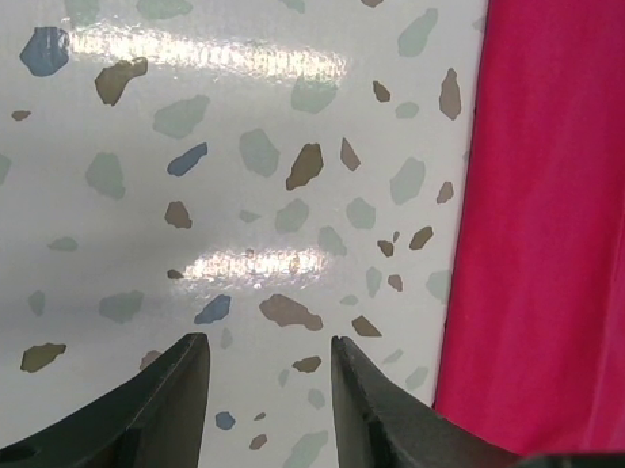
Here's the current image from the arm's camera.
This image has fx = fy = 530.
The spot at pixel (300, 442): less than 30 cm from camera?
Yes.
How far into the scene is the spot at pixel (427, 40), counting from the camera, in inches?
About 8.6 in.
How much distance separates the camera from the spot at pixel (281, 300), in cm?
I'd estimate 21.4 cm.
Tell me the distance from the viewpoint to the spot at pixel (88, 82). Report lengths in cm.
The spot at pixel (88, 82) sits about 16.5 cm away.
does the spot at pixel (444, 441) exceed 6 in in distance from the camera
No.
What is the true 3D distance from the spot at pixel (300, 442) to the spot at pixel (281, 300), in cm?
Somewhere around 7.1 cm.
